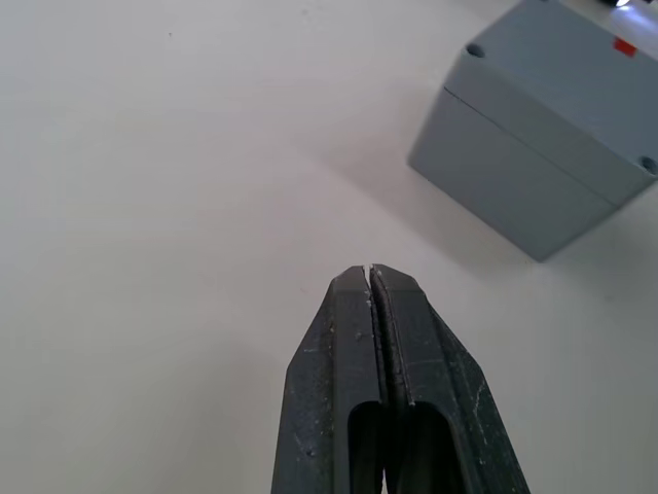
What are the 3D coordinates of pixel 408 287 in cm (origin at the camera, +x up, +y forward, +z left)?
(-0.8, 7.7, -1.5)

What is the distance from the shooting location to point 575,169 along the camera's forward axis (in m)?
0.151

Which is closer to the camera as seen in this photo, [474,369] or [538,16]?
[474,369]

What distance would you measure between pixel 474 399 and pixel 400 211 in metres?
0.125

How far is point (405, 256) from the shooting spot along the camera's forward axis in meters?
0.168

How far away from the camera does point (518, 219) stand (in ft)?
0.587

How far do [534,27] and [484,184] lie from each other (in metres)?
0.068

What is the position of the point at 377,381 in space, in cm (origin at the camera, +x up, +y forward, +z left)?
(-2.0, 6.0, -0.7)

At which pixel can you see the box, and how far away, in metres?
(514, 185), 0.170 metres

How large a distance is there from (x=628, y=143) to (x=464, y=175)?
0.061 meters

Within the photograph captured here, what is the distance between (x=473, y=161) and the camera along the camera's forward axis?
17.4 cm

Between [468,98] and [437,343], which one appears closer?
[437,343]

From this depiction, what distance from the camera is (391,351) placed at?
6.5cm

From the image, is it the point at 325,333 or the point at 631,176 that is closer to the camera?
the point at 325,333

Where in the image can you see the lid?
[576,72]

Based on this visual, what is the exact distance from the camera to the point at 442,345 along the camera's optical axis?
0.218ft

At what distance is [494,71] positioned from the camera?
147mm

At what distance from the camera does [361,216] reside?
0.568ft

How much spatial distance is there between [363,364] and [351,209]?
0.117 metres
